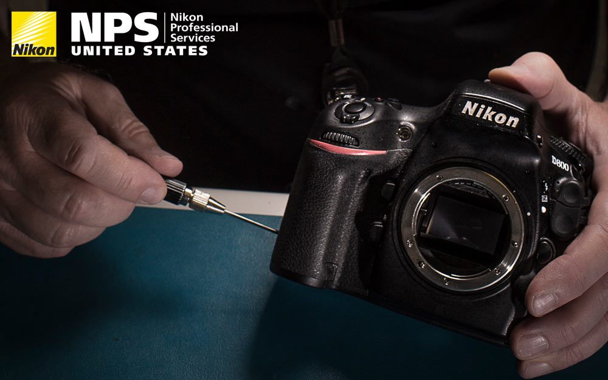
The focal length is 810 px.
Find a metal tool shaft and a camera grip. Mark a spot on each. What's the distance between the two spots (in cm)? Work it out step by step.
Metal tool shaft: at (201, 201), depth ≈ 39.1 cm
Camera grip: at (328, 216), depth ≈ 36.4 cm
Offset across the image ≈ 6.1 cm
Depth offset = 39.1 − 36.4 = 2.7 cm
Total distance = √(offset across the image² + depth offset²) = √(6.1² + 2.7²) = 6.7 cm
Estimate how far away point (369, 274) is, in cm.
36.5
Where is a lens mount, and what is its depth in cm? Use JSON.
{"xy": [440, 267], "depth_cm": 35.3}
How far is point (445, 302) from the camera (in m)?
0.35
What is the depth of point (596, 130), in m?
0.41
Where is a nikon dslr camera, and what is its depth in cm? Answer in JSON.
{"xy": [433, 205], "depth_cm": 35.3}
